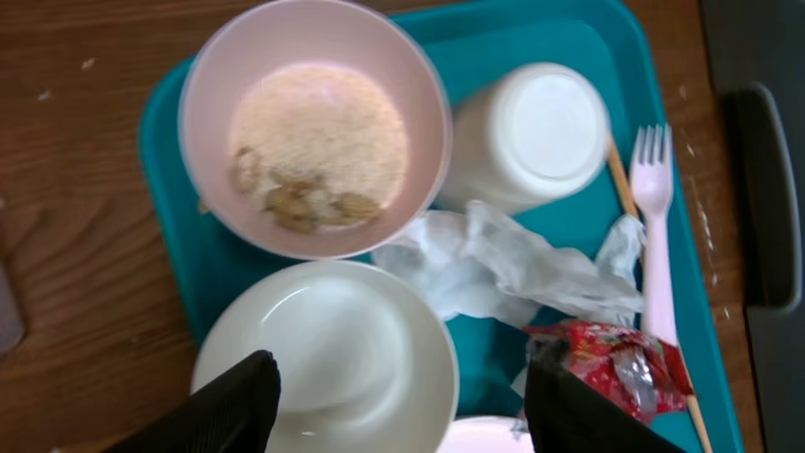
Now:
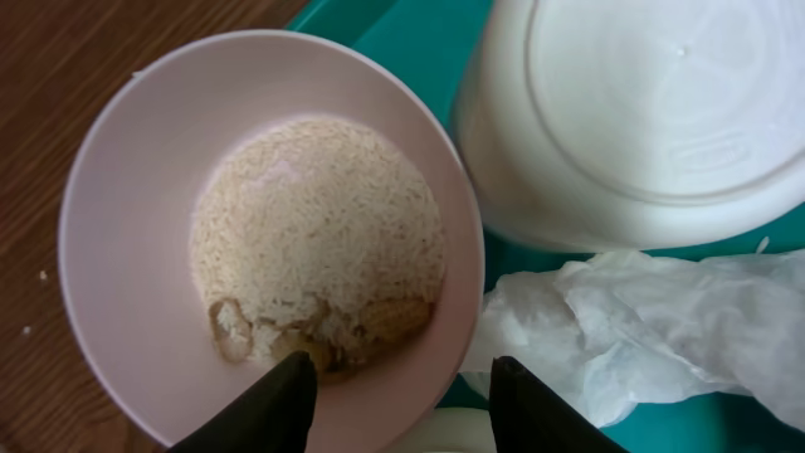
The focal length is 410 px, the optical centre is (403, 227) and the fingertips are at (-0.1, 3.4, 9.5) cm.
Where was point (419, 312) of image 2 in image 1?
[374, 210]
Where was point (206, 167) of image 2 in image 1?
[276, 66]
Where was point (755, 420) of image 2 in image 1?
[506, 343]
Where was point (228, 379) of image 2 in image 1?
[232, 201]
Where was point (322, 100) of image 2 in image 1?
[372, 67]
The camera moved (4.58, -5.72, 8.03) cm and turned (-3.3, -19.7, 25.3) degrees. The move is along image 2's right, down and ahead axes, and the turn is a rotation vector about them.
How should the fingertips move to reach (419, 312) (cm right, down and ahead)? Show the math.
Same point in image 1: (374, 210)
Lens distortion: small
Corrected for the turn = (374, 210) rotated by (3.3, 19.7, -25.3) degrees = (503, 169)
Parallax in y = 169 - 312 = -143 px
Pixels from centre = 169 - 227 = -58 px
Depth = (focal length * move down - pixels from centre * move ahead) / parallax = (410 * (-5.72) - (-58) * 8.03) / (-143) = (-2345.2 - (-465.74)) / (-143) = -1879.46 / (-143) = 13.1 cm
Right of the camera = (x - centre x) * depth / focal length = (419 - 403) * 13.1 / 410 = 0.5 cm
Down from the camera = (y - centre y) * depth / focal length = (312 - 227) * 13.1 / 410 = 2.7 cm
From the fingertips = (right, down, depth) - fingertips = (0.5, 2.7, 13.1) - (-0.1, 3.4, 9.5) = (0.6, -0.7, 3.6) cm
Between the fingers? no
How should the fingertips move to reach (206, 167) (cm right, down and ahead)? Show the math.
Same point in image 1: (276, 66)
Lens distortion: small
Corrected for the turn = (276, 66) rotated by (3.3, 19.7, -25.3) degrees = (357, 88)
Parallax in x = 357 - 206 = 151 px
Pixels from centre = 357 - 403 = -46 px
Depth = (focal length * move right - pixels from centre * move ahead) / parallax = (410 * 4.58 - (-46) * 8.03) / 151 = (1877.8 - (-369.38)) / 151 = 2247.18 / 151 = 14.9 cm
Right of the camera = (x - centre x) * depth / focal length = (206 - 403) * 14.9 / 410 = -7.2 cm
Down from the camera = (y - centre y) * depth / focal length = (167 - 227) * 14.9 / 410 = -2.2 cm
From the fingertips = (right, down, depth) - fingertips = (-7.2, -2.2, 14.9) - (-0.1, 3.4, 9.5) = (-7.1, -5.6, 5.4) cm
Between the fingers? no
